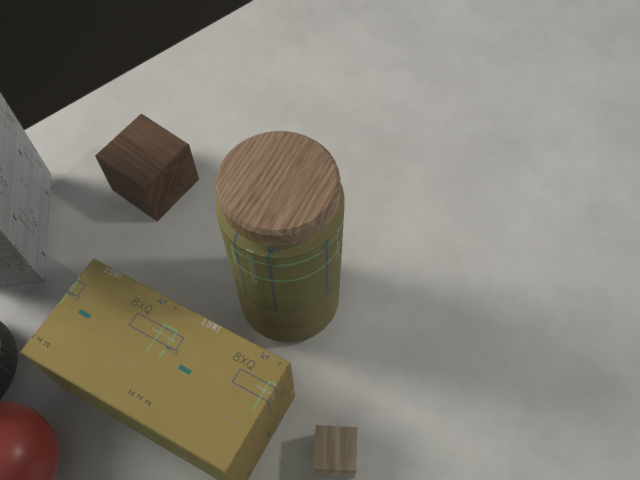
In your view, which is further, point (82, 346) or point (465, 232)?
point (465, 232)

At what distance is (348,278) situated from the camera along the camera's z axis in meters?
0.475

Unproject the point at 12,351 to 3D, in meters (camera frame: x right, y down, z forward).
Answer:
(-0.196, 0.071, 0.434)

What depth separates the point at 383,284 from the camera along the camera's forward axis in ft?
1.551

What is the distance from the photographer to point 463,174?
1.693ft

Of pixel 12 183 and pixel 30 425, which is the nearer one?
pixel 30 425

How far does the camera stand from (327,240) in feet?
1.129

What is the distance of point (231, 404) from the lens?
36.2cm

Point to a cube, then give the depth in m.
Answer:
(335, 451), 0.395 m

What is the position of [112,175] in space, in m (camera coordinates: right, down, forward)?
(-0.146, -0.045, 0.479)

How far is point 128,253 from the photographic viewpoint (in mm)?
485

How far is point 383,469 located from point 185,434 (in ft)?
0.427

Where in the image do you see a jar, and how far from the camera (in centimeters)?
(283, 232), 32.3 centimeters

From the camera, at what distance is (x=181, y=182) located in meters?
0.494

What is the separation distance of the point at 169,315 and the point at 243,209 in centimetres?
9.5

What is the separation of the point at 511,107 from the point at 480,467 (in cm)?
28.4

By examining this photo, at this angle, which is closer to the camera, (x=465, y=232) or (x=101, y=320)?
(x=101, y=320)

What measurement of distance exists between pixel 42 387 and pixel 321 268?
0.684ft

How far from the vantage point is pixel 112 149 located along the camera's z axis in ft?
1.546
